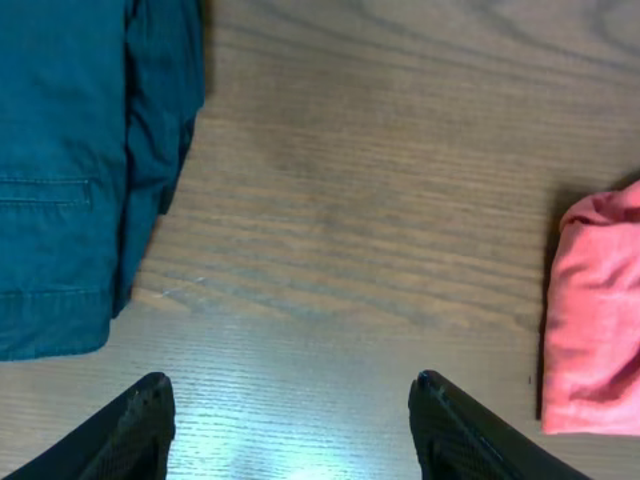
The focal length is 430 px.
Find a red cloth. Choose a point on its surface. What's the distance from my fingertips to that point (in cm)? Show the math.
Where the fingertips would meet: at (289, 393), depth ≈ 9.5 cm
Red cloth: at (630, 379), depth ≈ 30.8 cm
Forward = object depth − fingertip depth = 30.8 − 9.5 = 21.3 cm
Right of the fingertips ≈ 24.3 cm
Down from the fingertips ≈ 6.6 cm
Straight-line distance = √(forward² + right² + down²) = √(21.3² + 24.3² + 6.6²) = 33.0 cm
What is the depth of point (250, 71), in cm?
32.0
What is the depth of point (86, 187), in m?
0.239
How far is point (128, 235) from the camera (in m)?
0.272
